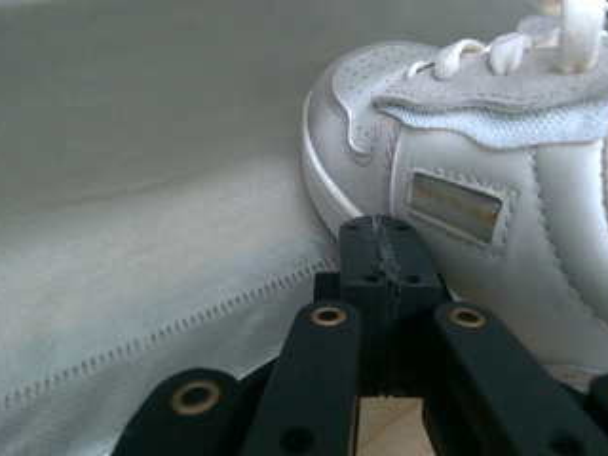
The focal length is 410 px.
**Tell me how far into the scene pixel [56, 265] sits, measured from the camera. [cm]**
Somewhere near 13.0cm.

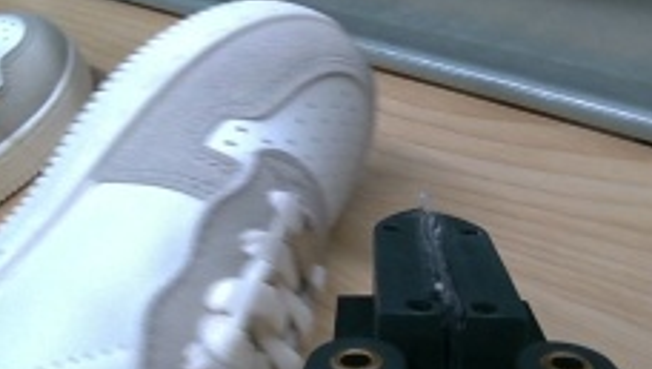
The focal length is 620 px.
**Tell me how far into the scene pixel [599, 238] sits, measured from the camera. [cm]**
Somewhere near 17.7cm.

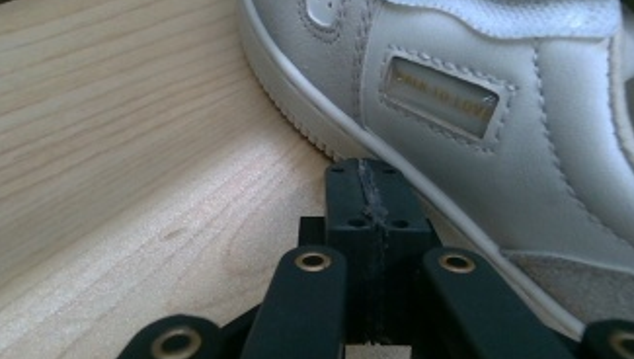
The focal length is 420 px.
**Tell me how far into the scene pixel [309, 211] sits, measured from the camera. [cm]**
Somewhere near 11.6cm.

